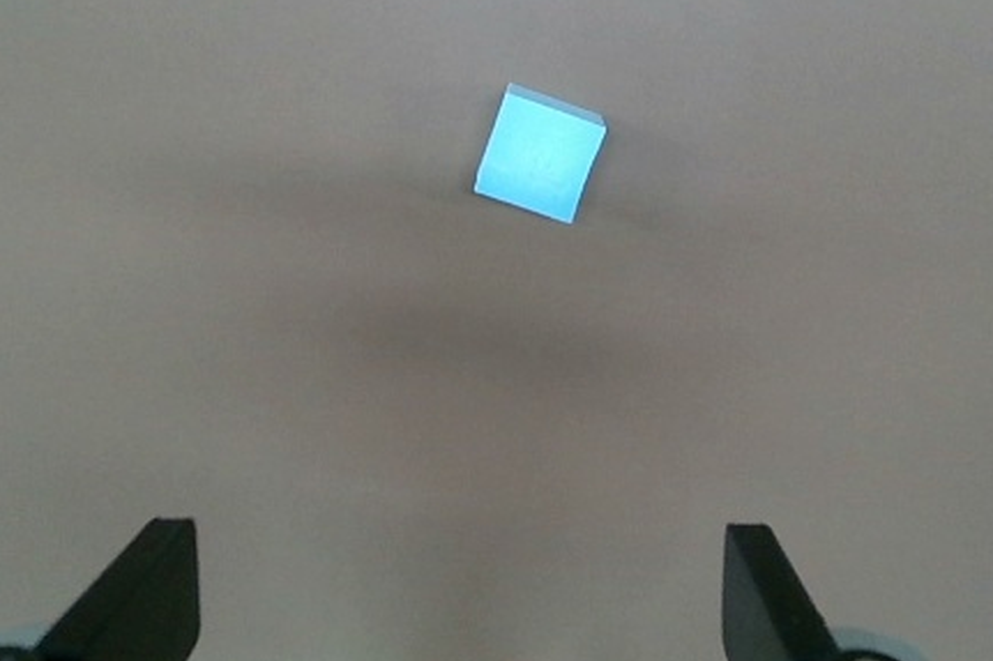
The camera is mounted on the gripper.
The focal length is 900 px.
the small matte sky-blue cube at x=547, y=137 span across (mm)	61
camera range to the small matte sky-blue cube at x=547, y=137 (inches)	20.6
